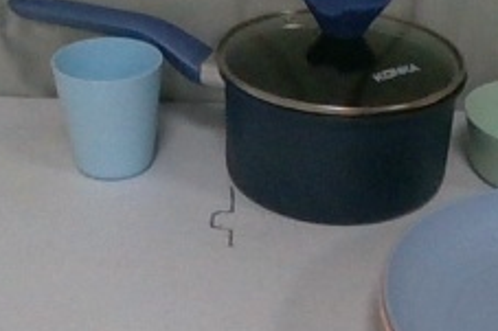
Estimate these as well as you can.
**How long is the pale blue cup?
[a] 20 centimetres [b] 10 centimetres**
[b]

**I'd like the distance from the camera to the pale blue cup.
[a] 127 centimetres [b] 32 centimetres [c] 63 centimetres**
[c]

**What width must the gripper clear to close on the pale blue cup?
[a] 12 centimetres [b] 6 centimetres**
[b]

